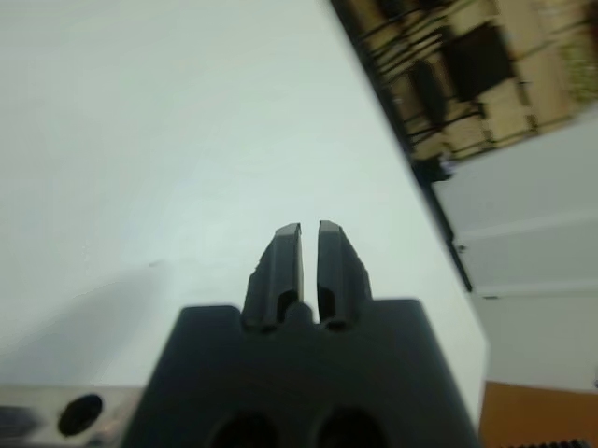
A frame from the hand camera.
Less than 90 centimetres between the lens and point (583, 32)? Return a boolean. false
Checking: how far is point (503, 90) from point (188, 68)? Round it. Point (188, 68) lies at a distance from point (503, 90) of about 273 centimetres.
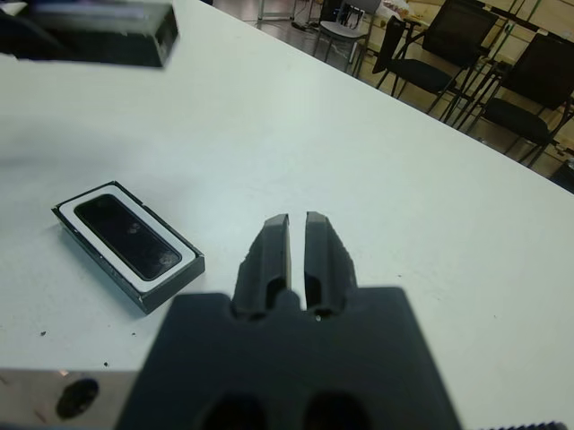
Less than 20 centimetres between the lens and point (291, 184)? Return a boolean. false
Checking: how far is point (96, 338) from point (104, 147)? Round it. Point (104, 147) lies at a distance from point (96, 338) of about 20 centimetres.
